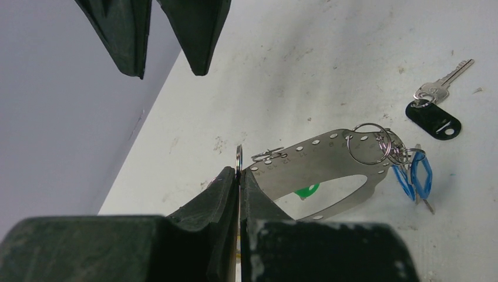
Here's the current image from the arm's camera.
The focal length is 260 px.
If a person nudged the silver key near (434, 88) into line with the gripper, toward which side of the image would they nudge it?
left
The gripper stays where it is. In which sideways direction in the picture should the black tag be moved to line up with it?
left
